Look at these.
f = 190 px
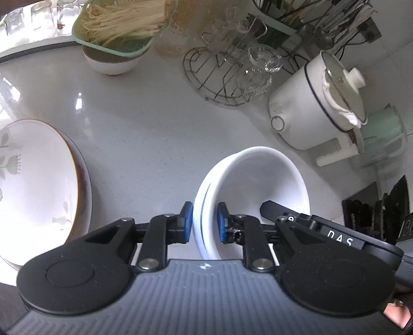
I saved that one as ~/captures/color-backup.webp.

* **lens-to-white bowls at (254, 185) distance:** 0.188 m
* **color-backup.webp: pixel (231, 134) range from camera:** 0.361 m
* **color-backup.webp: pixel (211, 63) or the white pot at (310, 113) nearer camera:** the white pot at (310, 113)
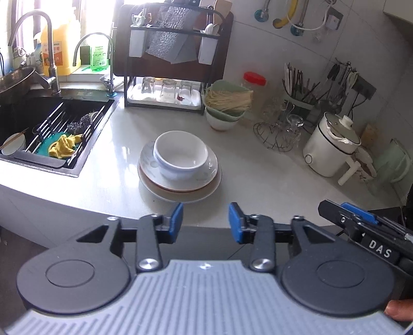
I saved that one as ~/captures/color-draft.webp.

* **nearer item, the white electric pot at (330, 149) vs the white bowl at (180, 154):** the white bowl
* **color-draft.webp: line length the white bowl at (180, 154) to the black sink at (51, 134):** 0.556 m
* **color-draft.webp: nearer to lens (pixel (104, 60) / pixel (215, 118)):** pixel (215, 118)
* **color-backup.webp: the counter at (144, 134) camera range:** 0.292 m
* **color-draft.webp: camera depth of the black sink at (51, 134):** 0.571 m
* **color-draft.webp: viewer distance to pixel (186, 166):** 0.462 m
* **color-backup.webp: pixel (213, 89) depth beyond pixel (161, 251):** 0.307 m
